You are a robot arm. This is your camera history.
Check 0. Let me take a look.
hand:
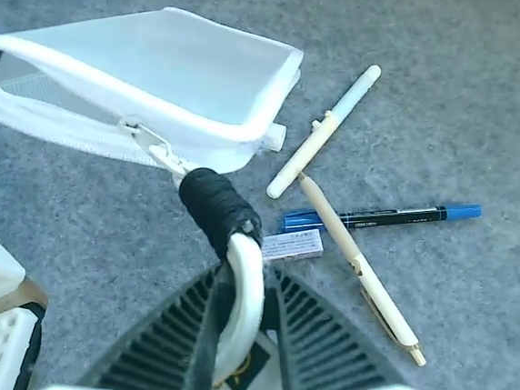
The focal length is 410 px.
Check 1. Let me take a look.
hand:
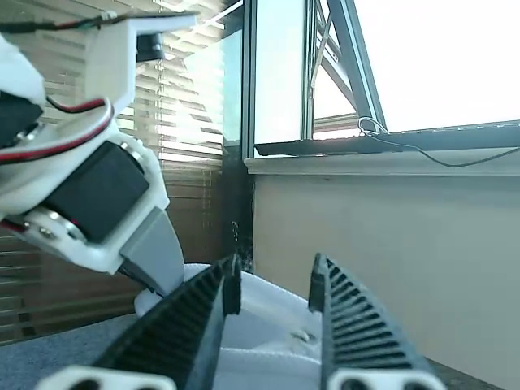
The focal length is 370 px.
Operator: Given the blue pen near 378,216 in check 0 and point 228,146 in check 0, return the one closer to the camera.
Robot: point 228,146 in check 0
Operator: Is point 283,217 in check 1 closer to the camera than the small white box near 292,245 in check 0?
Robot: no
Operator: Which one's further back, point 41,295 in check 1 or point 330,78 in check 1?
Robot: point 330,78 in check 1
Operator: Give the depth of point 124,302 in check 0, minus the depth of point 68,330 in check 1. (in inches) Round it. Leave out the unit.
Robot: -11
